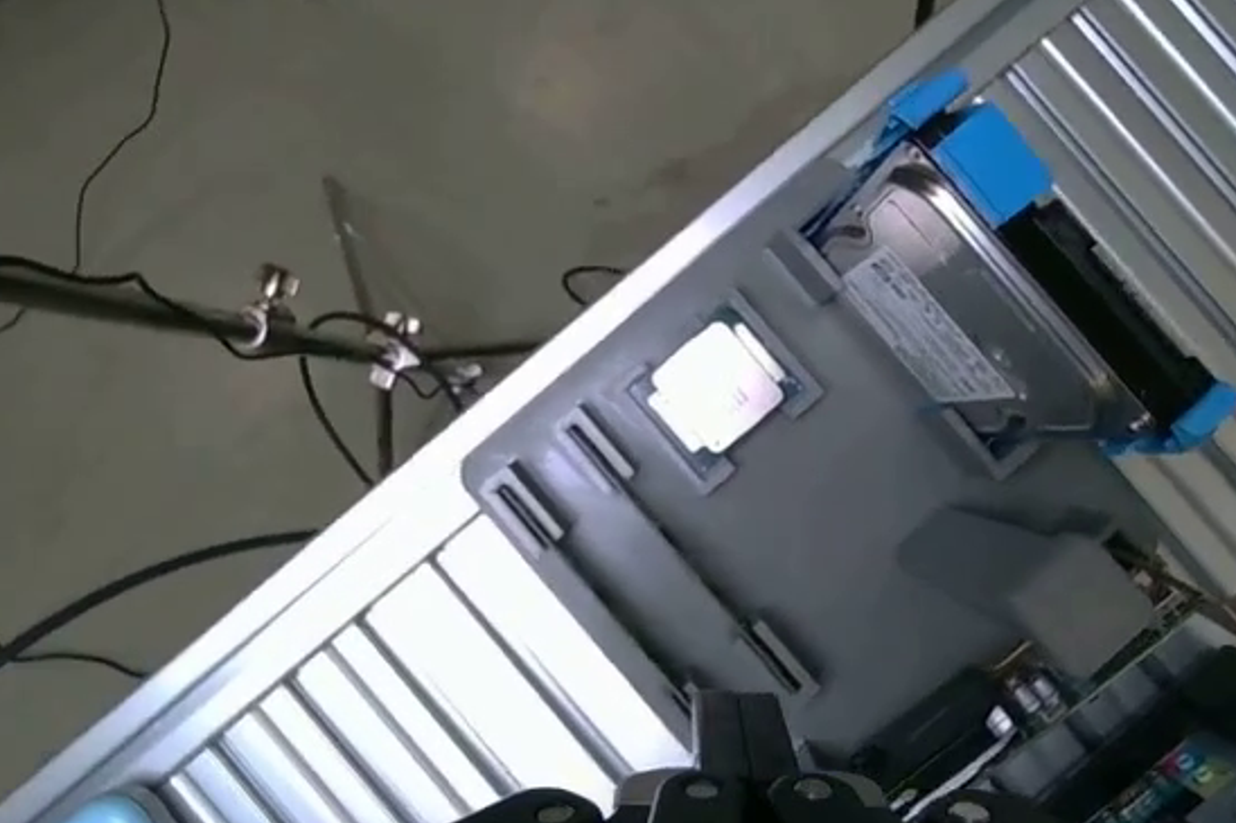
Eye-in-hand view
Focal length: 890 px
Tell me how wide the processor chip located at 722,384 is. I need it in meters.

0.053

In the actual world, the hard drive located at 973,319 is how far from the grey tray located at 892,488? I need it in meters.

0.126

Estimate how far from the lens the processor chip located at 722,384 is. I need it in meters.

0.356

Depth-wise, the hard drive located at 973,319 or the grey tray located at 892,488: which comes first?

hard drive

